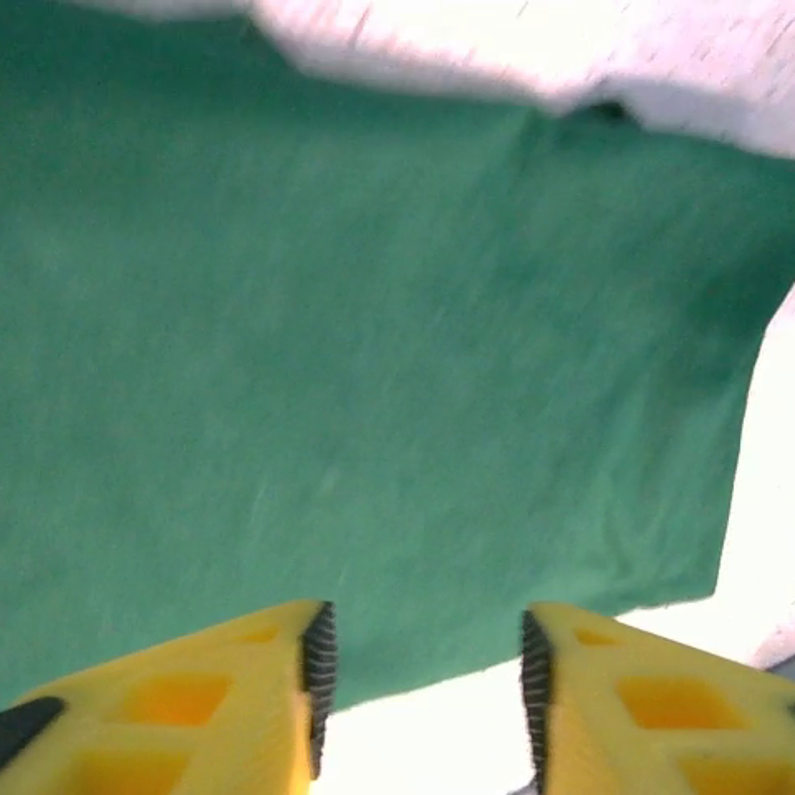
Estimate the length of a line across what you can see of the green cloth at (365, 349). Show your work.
Physical span ≈ 21.6 cm
Opposite edges: (365, 90), (365, 699)
Span in the image = 699 − 90 = 609 px
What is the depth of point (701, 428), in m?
0.307
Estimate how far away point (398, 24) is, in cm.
19.0
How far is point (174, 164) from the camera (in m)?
0.169
